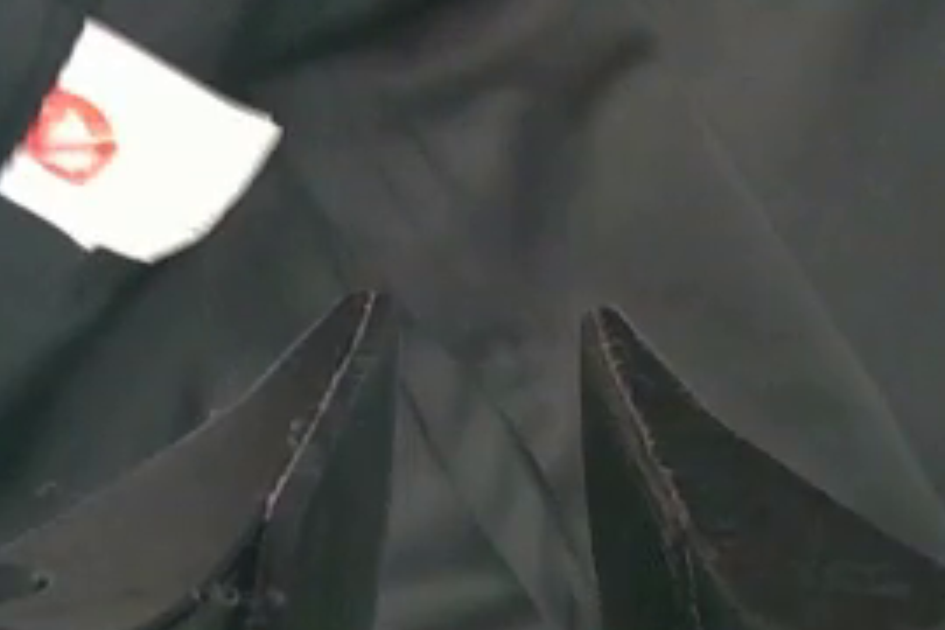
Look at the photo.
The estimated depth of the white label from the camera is 166 millimeters.
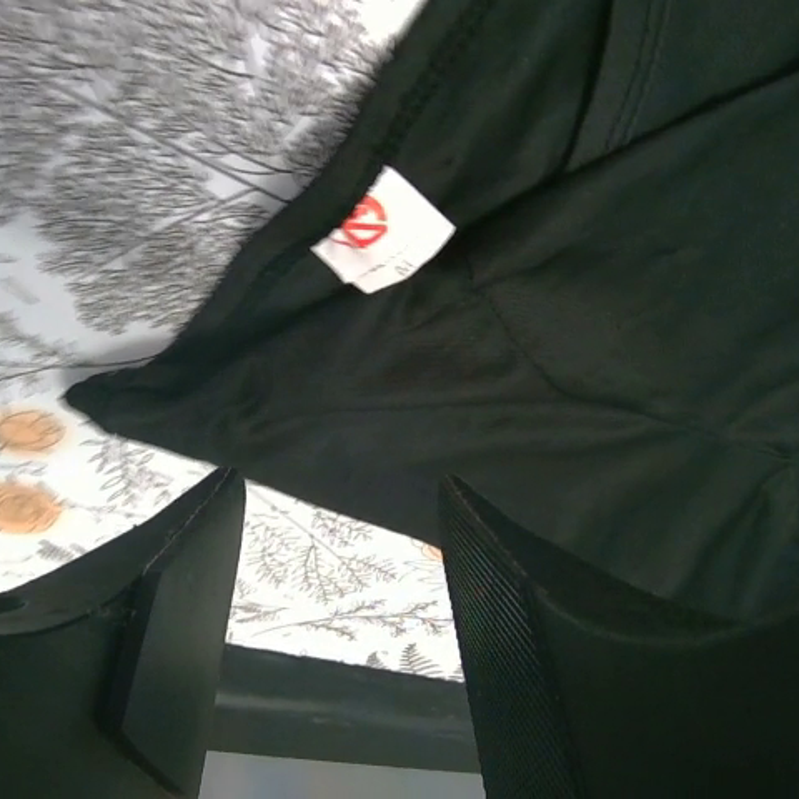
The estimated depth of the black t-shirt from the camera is 208 millimeters.
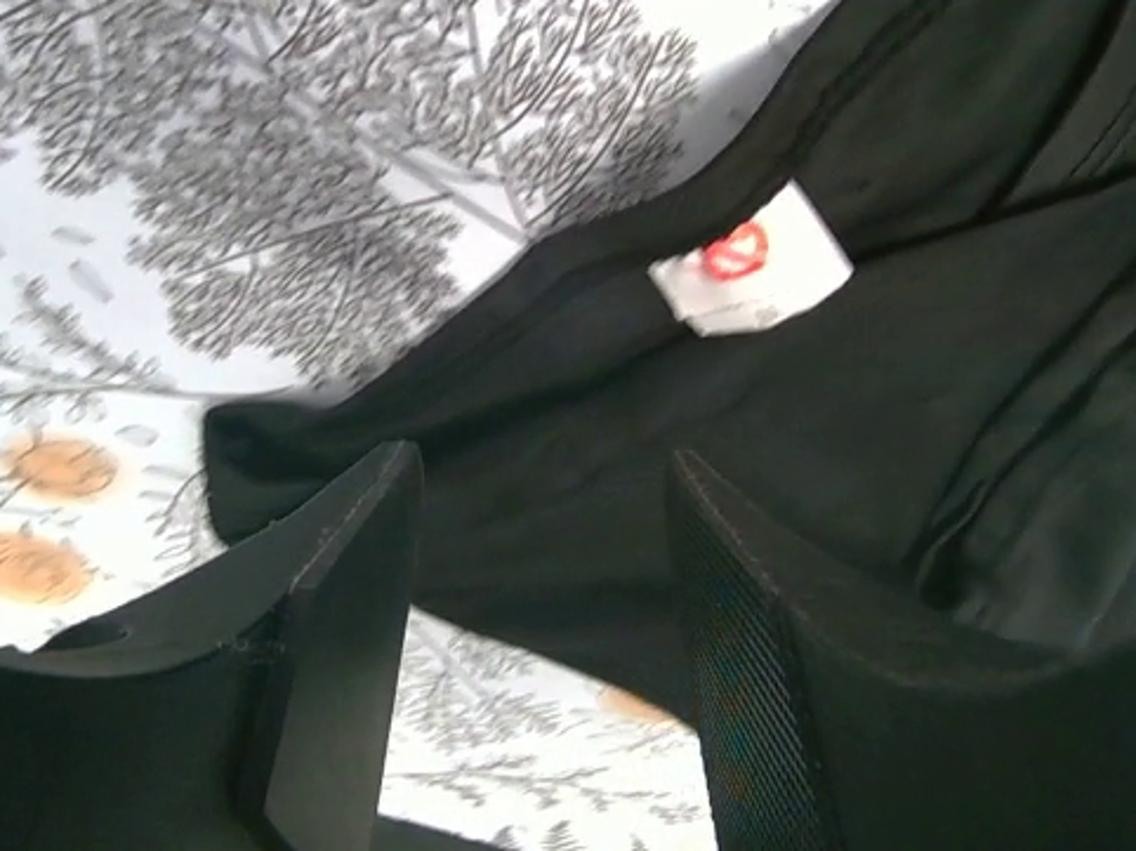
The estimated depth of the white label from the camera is 166 millimeters.
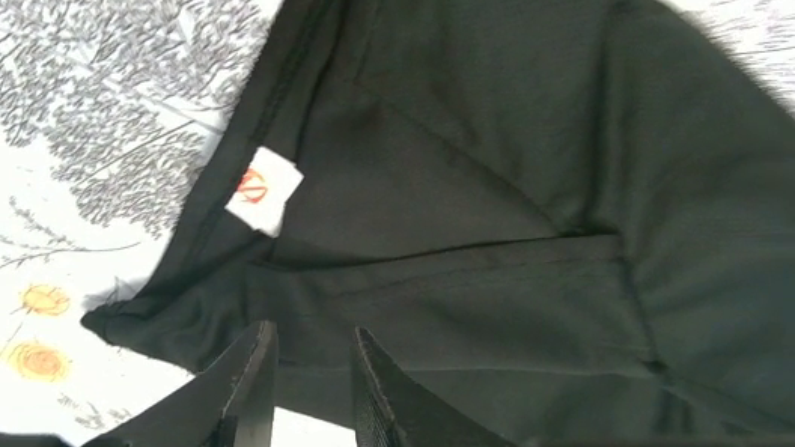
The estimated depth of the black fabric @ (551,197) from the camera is 208 millimeters.
